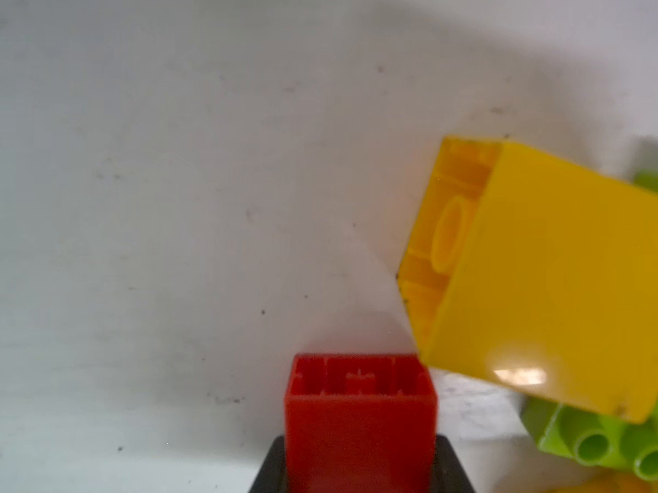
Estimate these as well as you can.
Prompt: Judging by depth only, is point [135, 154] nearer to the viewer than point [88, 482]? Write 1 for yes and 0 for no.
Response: 1

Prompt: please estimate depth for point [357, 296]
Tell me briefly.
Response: Somewhere near 8.5 cm.

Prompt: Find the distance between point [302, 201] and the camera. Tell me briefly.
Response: Roughly 7.9 cm from the viewpoint.

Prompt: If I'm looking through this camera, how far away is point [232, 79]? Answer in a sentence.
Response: I'd estimate 7.3 cm.

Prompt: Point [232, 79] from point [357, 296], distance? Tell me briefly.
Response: Straight line: 4.9 cm.

